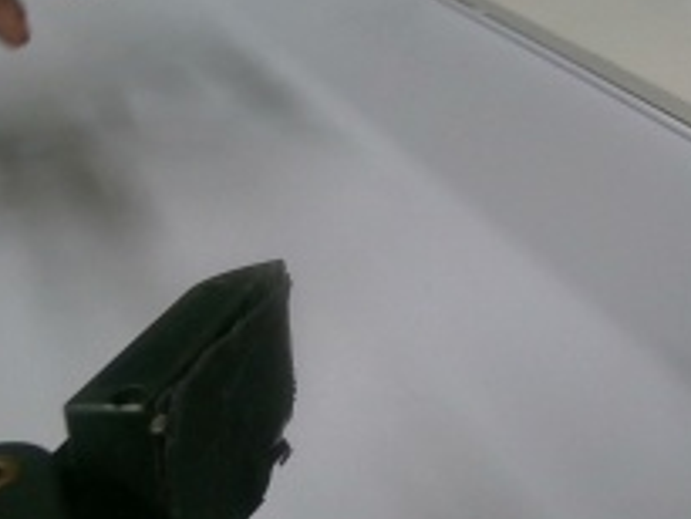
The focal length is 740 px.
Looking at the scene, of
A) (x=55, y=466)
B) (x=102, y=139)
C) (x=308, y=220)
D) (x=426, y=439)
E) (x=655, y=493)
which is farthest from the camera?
(x=102, y=139)

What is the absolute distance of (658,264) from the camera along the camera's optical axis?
0.221 meters

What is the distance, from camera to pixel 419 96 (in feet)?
1.062

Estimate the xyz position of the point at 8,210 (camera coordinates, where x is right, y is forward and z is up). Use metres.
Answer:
(-0.134, 0.327, 0.020)

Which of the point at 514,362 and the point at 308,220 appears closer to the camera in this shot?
the point at 514,362

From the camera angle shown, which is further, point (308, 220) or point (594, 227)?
point (308, 220)

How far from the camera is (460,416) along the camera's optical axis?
20.0cm

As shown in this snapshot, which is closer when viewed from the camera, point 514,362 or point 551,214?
point 514,362

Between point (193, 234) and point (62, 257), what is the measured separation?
0.049 meters

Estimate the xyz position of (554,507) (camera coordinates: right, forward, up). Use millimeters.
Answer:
(51, 173, -61)

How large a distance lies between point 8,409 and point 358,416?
0.365 ft

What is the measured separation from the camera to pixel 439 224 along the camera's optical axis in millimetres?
259

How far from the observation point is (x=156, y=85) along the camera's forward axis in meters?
0.381

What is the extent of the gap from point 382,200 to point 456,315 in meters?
0.067

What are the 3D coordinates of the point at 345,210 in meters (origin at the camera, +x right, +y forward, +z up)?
(0.001, 0.278, 0.018)

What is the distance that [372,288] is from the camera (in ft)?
0.804

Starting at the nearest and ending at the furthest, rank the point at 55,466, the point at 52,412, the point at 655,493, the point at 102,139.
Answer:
1. the point at 55,466
2. the point at 655,493
3. the point at 52,412
4. the point at 102,139

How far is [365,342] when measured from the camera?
0.229m

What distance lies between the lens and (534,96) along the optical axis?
304 millimetres

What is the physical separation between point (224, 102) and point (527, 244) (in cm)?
17.5

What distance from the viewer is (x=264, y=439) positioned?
0.087 m

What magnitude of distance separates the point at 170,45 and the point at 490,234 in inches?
9.38

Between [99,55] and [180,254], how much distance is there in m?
0.187
